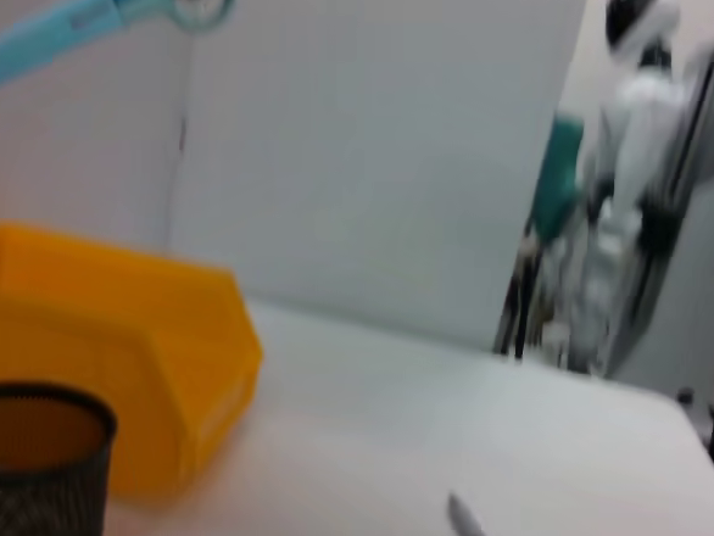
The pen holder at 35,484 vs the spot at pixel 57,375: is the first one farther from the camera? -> no
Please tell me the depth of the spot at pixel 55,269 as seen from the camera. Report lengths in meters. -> Its depth is about 0.558 m.
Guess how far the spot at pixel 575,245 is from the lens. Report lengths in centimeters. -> It's 214.6 cm away.
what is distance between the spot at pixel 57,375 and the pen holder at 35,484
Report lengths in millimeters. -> I get 149 mm.
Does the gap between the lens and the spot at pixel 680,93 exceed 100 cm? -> yes
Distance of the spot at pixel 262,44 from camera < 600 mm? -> no
